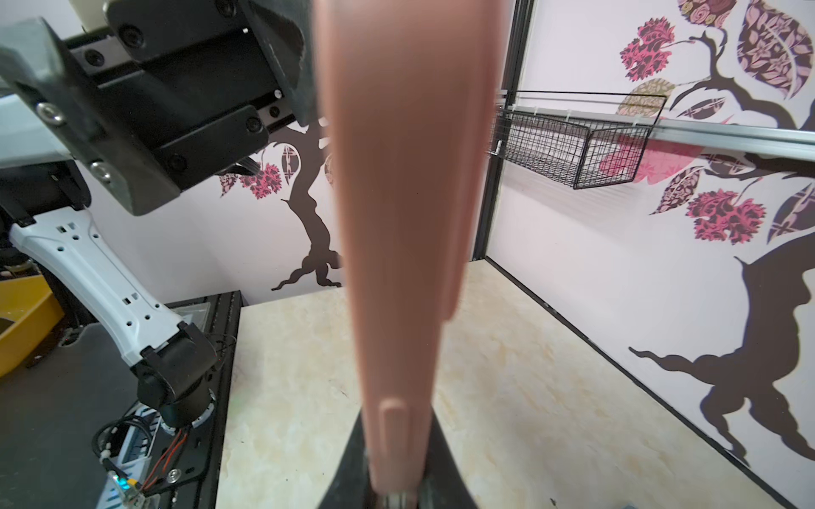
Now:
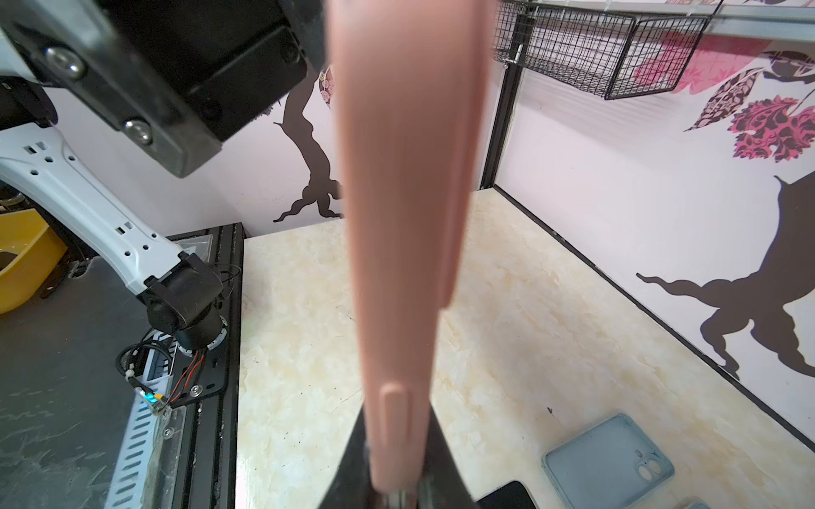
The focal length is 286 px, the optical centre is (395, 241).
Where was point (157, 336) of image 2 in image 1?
[140, 411]
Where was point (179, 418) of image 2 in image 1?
[151, 508]
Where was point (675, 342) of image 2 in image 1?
[677, 422]
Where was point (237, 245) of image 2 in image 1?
[234, 314]
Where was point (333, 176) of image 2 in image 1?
[332, 246]
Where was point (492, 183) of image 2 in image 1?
[483, 255]
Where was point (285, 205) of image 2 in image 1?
[284, 274]
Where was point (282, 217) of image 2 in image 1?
[280, 286]
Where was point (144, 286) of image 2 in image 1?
[140, 357]
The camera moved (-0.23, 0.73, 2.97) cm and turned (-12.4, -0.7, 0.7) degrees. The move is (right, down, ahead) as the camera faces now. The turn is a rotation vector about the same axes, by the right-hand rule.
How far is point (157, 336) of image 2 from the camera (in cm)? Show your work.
Same point in image 1: (140, 411)
Lens distortion: small, but non-square pixels can throw off triangulation
Estimated depth ≈ 47.3 cm
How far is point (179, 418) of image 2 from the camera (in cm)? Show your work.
Same point in image 1: (151, 508)
Lens distortion: small, but non-square pixels can throw off triangulation
Estimated depth ≈ 38.2 cm
